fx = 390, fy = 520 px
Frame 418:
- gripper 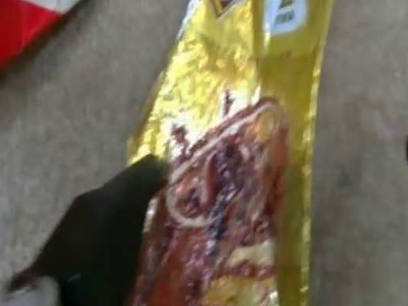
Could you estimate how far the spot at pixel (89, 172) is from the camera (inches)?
about 5.8 in
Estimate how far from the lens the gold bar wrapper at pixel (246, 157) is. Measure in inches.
about 5.0 in
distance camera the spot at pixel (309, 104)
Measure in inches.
about 4.8 in
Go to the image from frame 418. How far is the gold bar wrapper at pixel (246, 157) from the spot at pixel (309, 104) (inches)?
about 1.0 in
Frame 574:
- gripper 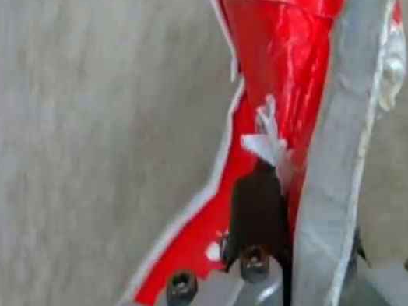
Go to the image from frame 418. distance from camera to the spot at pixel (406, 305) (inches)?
about 5.1 in
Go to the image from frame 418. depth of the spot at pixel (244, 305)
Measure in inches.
about 4.8 in
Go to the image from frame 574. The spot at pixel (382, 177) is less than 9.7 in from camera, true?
yes
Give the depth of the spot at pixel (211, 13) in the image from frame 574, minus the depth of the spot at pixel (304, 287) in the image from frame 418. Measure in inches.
2.1 in
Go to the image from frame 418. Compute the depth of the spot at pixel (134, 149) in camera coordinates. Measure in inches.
about 5.4 in
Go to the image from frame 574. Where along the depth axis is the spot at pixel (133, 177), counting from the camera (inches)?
about 6.6 in
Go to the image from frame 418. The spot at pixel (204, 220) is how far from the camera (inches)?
about 5.0 in
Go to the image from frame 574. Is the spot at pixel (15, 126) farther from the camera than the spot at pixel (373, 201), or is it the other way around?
the spot at pixel (15, 126)
